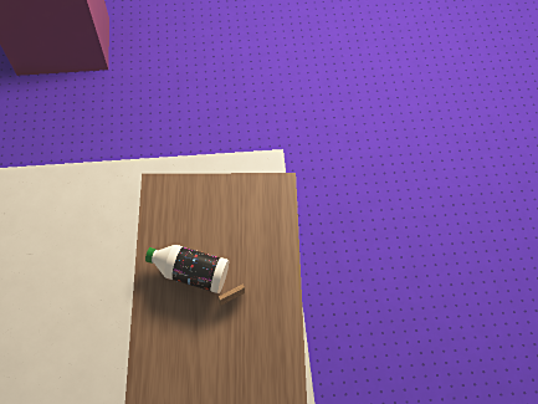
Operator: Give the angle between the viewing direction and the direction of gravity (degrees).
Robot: Approximately 28 degrees
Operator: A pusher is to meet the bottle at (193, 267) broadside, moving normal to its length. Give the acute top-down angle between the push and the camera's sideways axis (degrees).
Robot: Approximately 79 degrees
